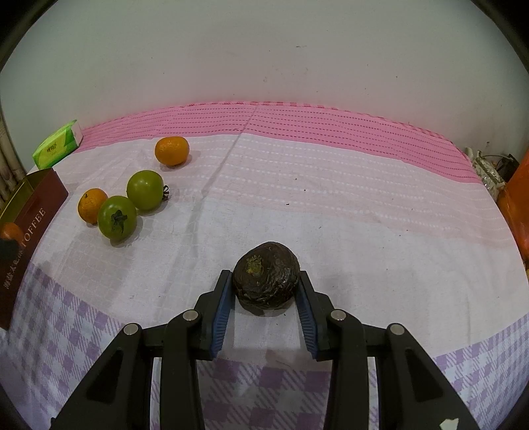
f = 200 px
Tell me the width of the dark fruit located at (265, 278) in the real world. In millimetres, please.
Somewhere near 35 millimetres.
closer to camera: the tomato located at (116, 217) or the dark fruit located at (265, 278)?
I'd say the dark fruit.
